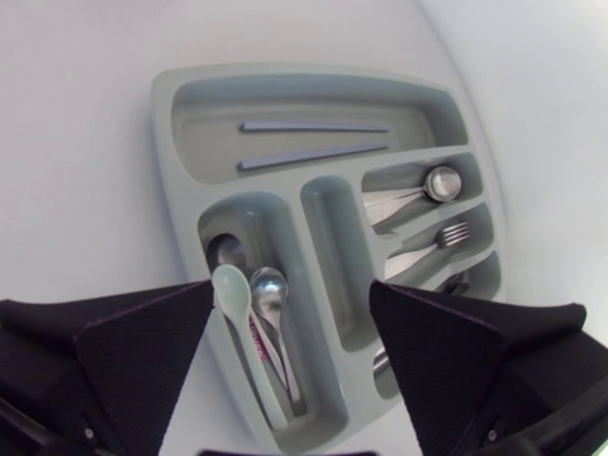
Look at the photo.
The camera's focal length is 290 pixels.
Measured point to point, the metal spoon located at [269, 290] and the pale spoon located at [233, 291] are 24 millimeters apart.
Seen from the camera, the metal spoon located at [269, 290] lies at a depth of 189 millimeters.
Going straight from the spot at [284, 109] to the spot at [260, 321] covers 169 millimeters.
